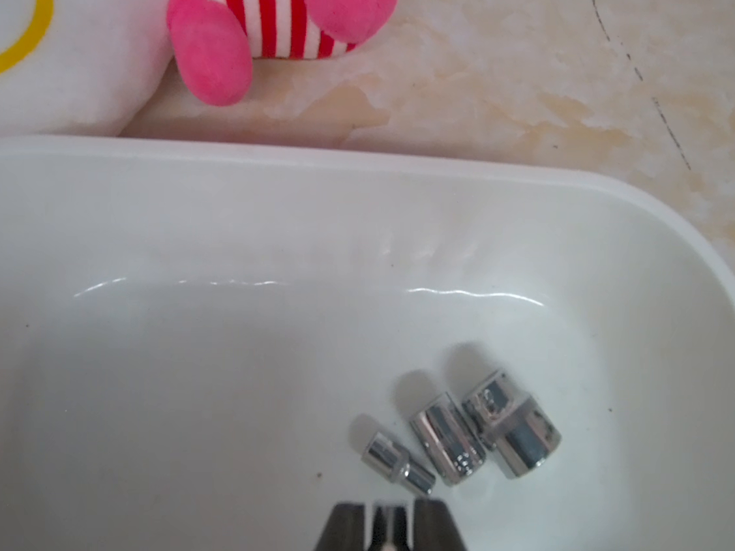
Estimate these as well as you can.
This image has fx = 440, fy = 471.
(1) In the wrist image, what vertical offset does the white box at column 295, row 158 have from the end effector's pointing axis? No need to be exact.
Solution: It's 2 in up.
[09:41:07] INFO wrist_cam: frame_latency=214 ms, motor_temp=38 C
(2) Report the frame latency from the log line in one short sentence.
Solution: The frame latency is 214 ms.
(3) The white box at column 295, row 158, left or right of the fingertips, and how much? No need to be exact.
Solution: Looks like 1 in to the left.
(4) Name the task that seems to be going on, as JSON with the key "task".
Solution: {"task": "picking up or placing metal sockets in a white container"}
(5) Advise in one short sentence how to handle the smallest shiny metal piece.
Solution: Grip it gently but firmly across its sides, since its smooth, rounded surface could slip.
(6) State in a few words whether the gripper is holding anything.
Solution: Nothing visible in its grasp
